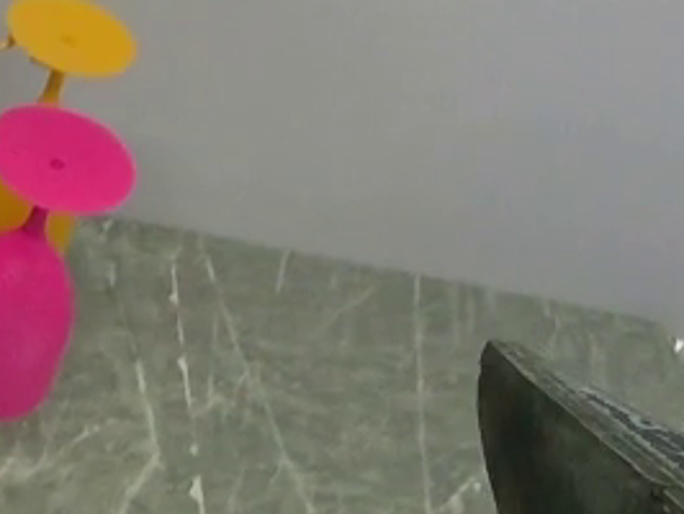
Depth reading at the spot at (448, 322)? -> 102.7 cm
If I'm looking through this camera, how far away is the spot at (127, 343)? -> 81.8 cm
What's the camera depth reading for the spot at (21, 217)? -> 58.1 cm
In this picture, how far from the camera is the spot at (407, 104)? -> 88.9 cm
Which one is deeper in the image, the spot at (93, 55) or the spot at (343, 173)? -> the spot at (343, 173)
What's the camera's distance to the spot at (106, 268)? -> 86.6 cm
